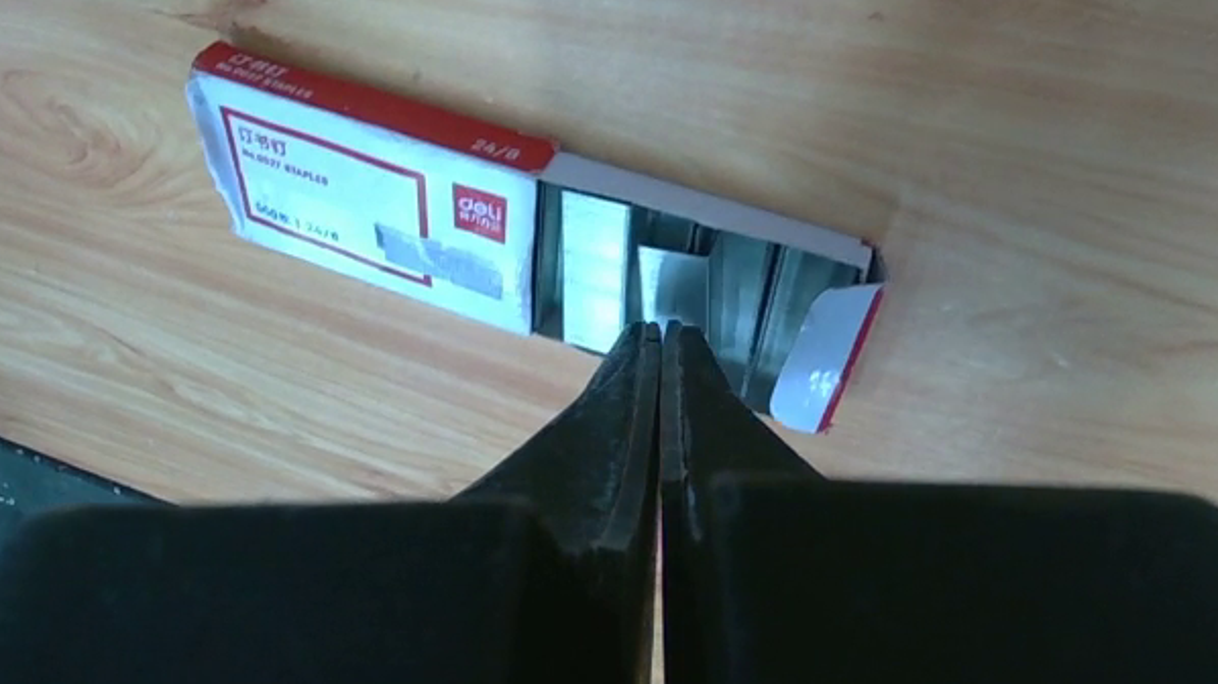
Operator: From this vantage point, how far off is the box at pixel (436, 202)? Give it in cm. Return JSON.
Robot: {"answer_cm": 15.1}
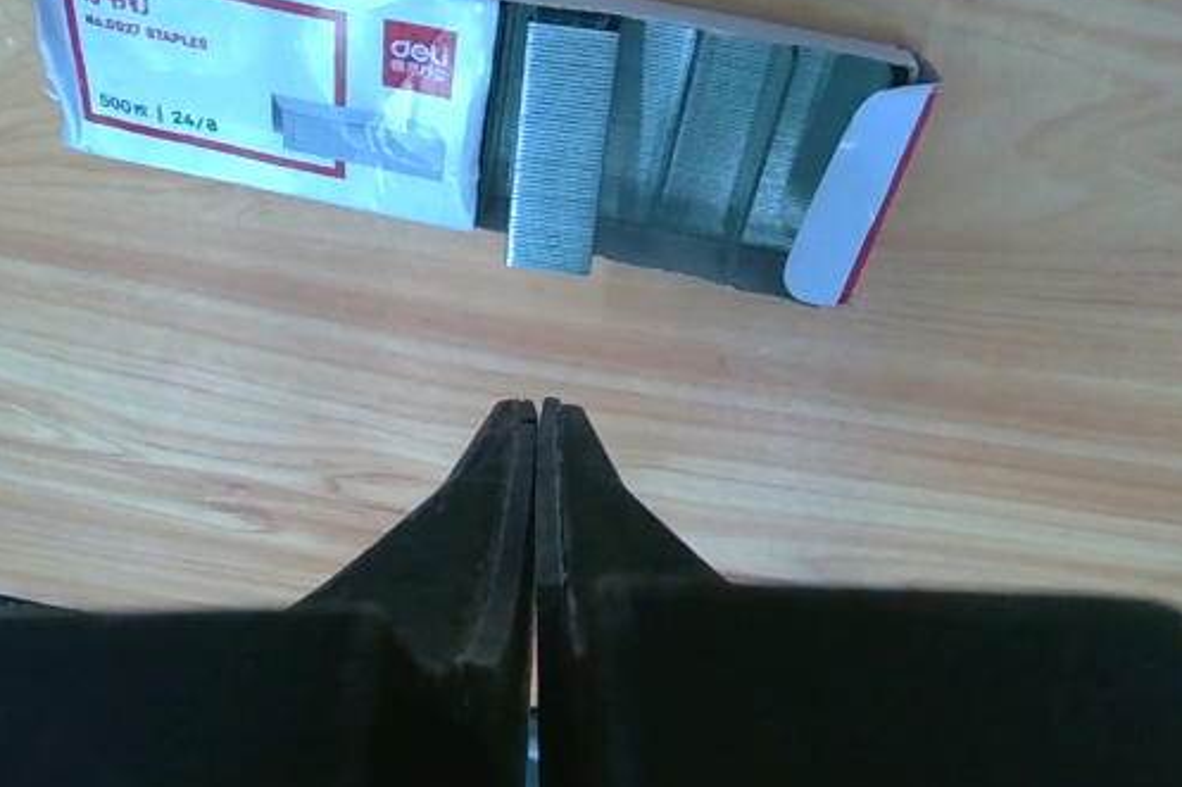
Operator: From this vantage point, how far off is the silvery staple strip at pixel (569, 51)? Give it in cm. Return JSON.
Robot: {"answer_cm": 13.6}
